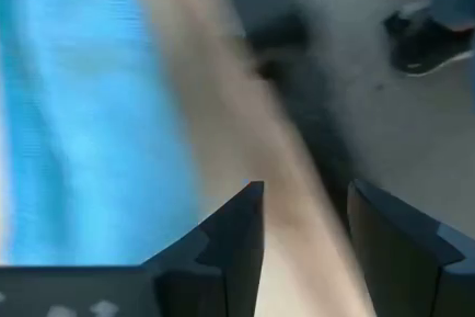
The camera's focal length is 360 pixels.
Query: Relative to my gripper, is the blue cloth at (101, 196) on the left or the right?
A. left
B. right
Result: A
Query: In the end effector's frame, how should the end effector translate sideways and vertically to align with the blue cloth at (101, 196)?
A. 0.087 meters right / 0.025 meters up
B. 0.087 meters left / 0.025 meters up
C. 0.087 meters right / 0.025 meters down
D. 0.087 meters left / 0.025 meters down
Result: D
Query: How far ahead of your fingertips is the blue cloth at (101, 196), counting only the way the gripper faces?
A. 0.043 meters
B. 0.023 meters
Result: A
